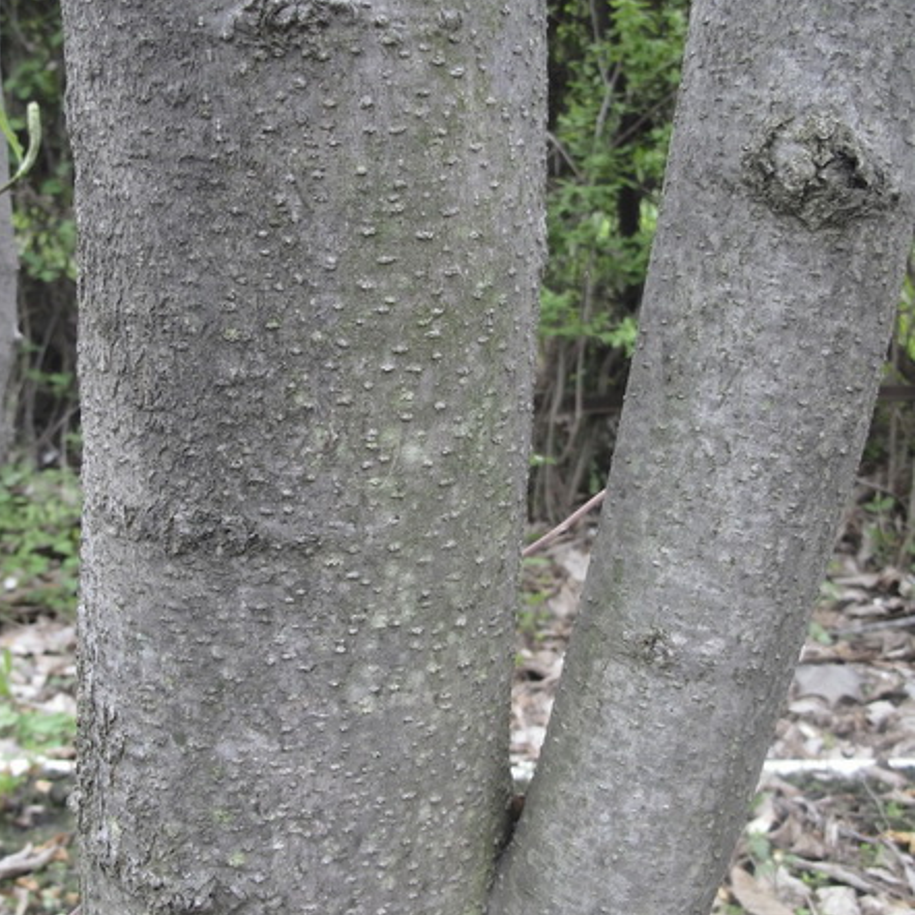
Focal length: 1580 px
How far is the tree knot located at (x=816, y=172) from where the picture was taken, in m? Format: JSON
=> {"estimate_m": 0.471}
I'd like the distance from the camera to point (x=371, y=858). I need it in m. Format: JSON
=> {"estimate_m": 0.506}
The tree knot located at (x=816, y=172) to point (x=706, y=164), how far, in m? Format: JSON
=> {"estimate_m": 0.034}
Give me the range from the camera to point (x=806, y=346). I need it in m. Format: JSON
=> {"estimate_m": 0.480}
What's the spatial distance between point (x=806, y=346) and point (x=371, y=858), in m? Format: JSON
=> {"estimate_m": 0.211}
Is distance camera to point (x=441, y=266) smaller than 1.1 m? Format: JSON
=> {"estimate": true}
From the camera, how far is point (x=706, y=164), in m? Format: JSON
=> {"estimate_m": 0.486}
